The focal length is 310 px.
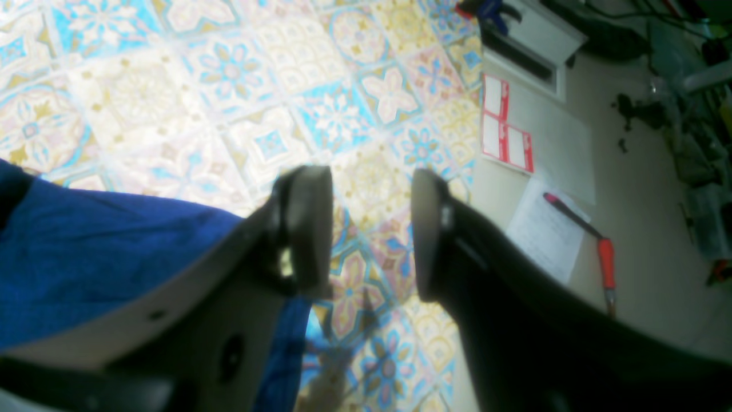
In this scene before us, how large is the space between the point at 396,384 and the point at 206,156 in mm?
299

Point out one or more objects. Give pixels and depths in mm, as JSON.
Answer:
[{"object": "red-handled pen", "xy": [607, 261], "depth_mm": 512}]

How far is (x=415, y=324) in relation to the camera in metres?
0.351

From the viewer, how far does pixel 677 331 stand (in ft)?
1.841

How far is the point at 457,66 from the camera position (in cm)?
48.7

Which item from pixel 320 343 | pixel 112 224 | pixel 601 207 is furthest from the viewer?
pixel 601 207

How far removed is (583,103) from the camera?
2.025 feet

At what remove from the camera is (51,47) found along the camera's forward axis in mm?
270

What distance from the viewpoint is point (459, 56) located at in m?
0.495

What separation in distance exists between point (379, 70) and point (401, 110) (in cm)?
6.1

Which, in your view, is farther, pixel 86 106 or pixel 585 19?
pixel 585 19

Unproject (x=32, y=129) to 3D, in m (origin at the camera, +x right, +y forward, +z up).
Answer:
(-0.273, 0.251, 0.063)

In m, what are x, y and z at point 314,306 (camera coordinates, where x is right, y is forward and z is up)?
(-0.052, 0.310, -0.100)

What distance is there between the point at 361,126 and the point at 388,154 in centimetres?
4.8

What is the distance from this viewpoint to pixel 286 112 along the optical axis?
0.348 metres

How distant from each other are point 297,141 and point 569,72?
0.591m

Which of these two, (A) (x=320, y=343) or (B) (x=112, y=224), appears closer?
(B) (x=112, y=224)

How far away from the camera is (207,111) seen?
31.2 cm
